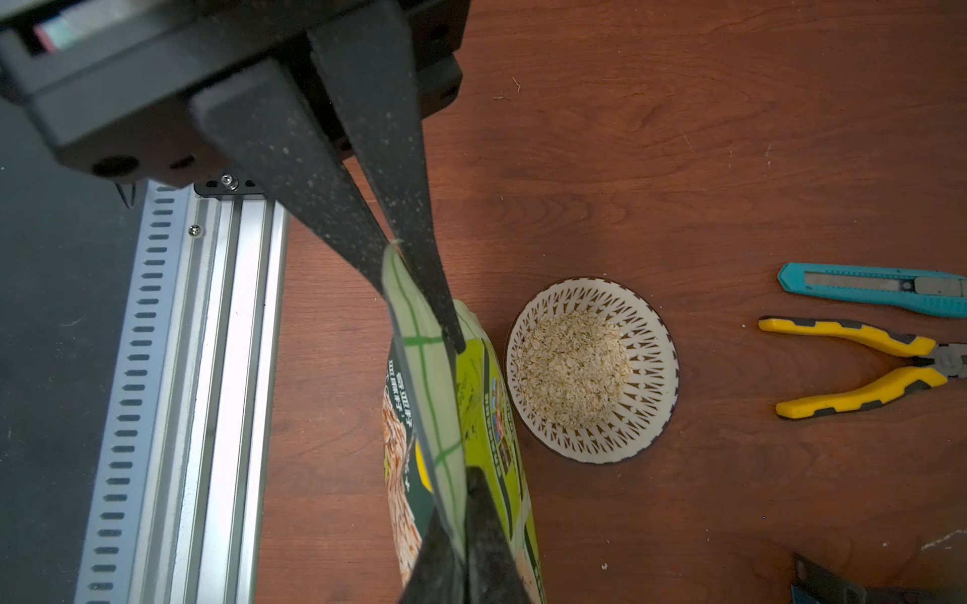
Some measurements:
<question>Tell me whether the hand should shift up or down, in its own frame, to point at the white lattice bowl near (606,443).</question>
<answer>You'd move down.</answer>
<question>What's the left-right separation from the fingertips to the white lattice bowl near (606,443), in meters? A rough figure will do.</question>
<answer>Should be 0.09 meters right.</answer>
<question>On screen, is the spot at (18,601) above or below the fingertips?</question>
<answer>In the 2D image, the spot at (18,601) is below the fingertips.</answer>
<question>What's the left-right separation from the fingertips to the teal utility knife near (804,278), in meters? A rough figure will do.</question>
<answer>Should be 0.29 meters right.</answer>
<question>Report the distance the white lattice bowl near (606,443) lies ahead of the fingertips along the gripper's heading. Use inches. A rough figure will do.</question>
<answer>4 inches.</answer>
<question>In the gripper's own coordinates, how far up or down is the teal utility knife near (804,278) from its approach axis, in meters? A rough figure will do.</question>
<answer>Go 0.03 meters down.</answer>
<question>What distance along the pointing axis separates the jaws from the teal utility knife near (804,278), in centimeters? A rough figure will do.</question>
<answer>20 centimeters.</answer>
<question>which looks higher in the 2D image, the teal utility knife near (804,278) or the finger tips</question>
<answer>The teal utility knife near (804,278) is higher in the 2D image.</answer>
